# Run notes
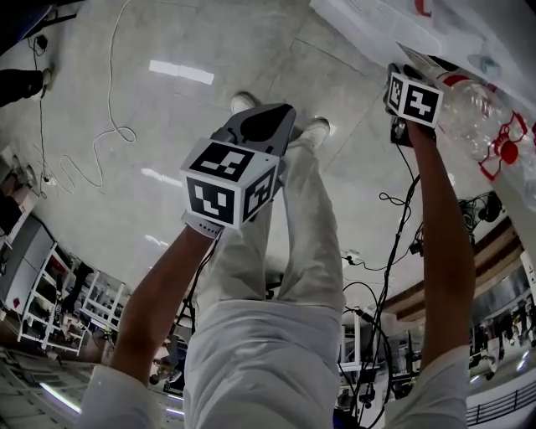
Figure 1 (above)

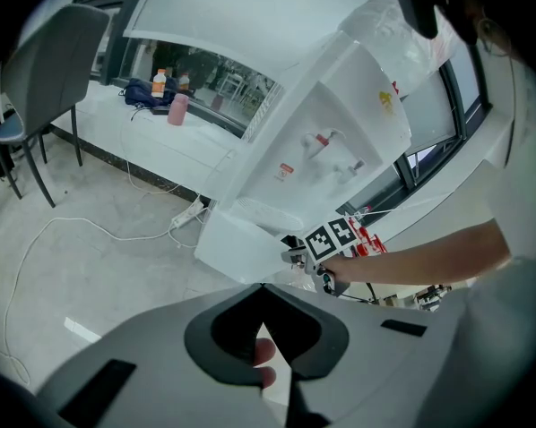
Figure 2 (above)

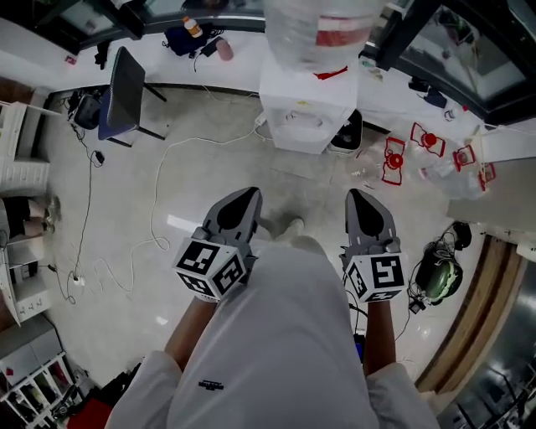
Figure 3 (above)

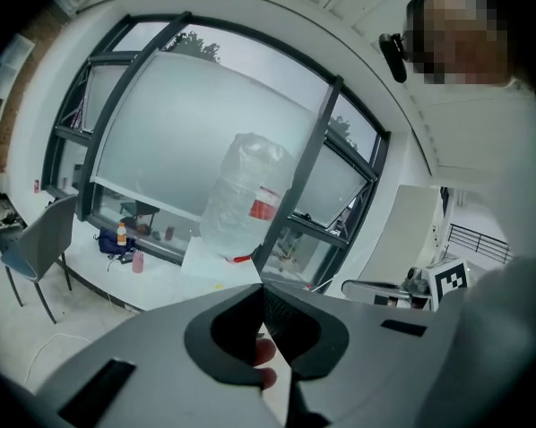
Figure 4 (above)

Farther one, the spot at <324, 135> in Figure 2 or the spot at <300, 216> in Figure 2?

spot at <300, 216> in Figure 2

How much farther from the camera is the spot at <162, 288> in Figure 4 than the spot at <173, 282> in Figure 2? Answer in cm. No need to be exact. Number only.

19

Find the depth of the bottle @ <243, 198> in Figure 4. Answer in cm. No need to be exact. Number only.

40

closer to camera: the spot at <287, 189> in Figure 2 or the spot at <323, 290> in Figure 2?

spot at <323, 290> in Figure 2

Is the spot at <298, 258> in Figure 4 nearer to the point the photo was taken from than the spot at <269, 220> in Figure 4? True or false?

false

